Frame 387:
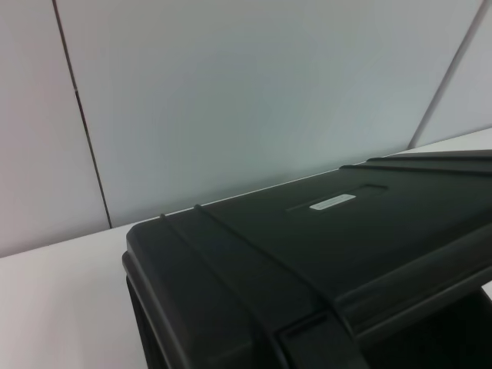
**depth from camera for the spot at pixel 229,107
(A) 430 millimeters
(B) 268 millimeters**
(A)

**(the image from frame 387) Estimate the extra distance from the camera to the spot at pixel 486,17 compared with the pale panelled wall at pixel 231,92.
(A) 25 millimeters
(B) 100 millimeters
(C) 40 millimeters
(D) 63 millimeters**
(D)

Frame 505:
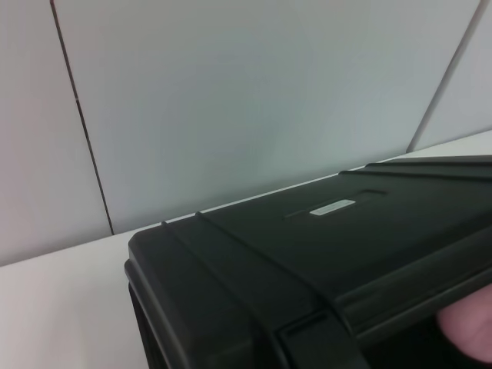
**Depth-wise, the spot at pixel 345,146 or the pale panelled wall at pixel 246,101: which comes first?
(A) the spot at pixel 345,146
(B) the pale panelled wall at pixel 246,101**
(B)

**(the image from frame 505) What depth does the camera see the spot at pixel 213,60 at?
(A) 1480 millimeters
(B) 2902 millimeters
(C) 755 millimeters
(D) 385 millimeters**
(D)

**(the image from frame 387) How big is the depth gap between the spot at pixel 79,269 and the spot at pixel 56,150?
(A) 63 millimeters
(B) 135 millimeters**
(A)

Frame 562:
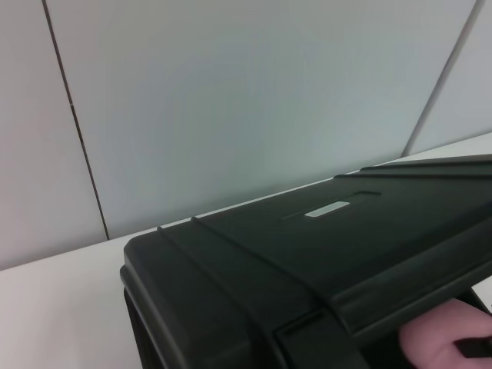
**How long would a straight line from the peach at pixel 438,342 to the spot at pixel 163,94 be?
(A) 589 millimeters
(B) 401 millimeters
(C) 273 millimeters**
(C)

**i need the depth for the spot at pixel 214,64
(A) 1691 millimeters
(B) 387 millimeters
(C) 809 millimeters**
(B)

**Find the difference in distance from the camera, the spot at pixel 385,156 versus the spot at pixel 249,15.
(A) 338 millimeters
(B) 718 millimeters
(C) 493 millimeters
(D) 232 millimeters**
(D)

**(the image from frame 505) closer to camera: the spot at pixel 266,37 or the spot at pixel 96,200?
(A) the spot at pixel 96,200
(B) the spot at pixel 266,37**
(B)

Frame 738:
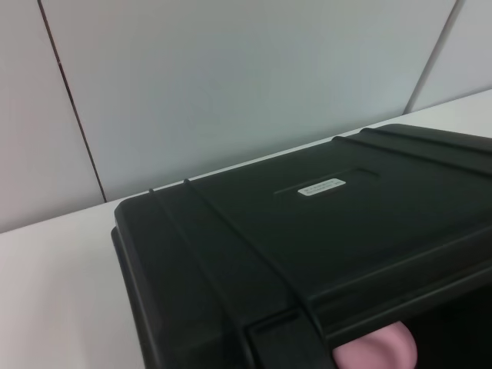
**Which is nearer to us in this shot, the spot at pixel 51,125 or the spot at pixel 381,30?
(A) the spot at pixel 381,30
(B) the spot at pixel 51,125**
(B)

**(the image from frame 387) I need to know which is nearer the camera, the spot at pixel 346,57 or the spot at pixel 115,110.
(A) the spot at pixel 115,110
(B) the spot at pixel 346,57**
(A)

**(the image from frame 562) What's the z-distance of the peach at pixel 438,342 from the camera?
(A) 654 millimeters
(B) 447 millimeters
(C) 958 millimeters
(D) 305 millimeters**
(D)

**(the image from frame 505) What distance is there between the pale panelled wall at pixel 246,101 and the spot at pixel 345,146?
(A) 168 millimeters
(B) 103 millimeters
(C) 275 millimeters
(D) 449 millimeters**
(A)

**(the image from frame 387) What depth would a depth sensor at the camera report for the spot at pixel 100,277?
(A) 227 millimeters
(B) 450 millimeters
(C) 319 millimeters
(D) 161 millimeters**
(B)

